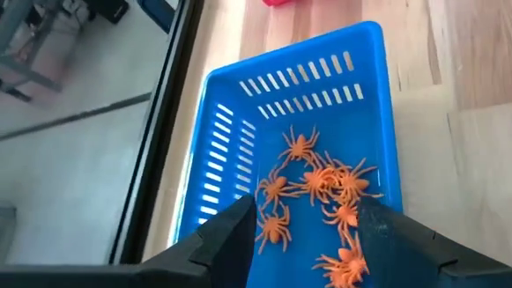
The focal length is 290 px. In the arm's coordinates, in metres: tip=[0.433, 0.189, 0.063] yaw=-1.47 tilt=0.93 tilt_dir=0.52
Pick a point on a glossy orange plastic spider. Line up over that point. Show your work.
Glossy orange plastic spider: at (345, 214)
Spot straight below the gripper: (358, 240)
Error right in the image ≈ -0.004 m
Error up in the image ≈ 0.016 m
Image right, in the arm's axes = (cos(yaw), sin(yaw)) = (cos(-1.47), sin(-1.47)) = (0.101, -0.995)
Image up, in the arm's axes = (-sin(yaw), cos(yaw)) = (0.995, 0.101)
Move = error right × image right + error up × image up = -0.004 × (0.101, -0.995) + 0.016 × (0.995, 0.101) = (0.016, 0.006) m
New position = tip + move = (0.433, 0.189) + (0.016, 0.006) = (0.449, 0.195) m
Length of the move = √(0.016² + 0.006²) = 0.017 m
Lined up before moving (within 0.02 m)? 0.017 < 0.02, so yes
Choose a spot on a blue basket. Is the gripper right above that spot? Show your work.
Blue basket: at (298, 87)
Spot straight below the gripper: (358, 240)
Error right in the image ≈ -0.019 m
Error up in the image ≈ 0.094 m
Image right, in the arm's axes = (cos(yaw), sin(yaw)) = (cos(-1.47), sin(-1.47)) = (0.101, -0.995)
Image up, in the arm's axes = (-sin(yaw), cos(yaw)) = (0.995, 0.101)
Move = error right × image right + error up × image up = -0.019 × (0.101, -0.995) + 0.094 × (0.995, 0.101) = (0.092, 0.028) m
New position = tip + move = (0.433, 0.189) + (0.092, 0.028) = (0.525, 0.217) m
Length of the move = √(0.092² + 0.028²) = 0.096 m
Lined up (within 0.02 m)? 0.096 ≥ 0.02, so no
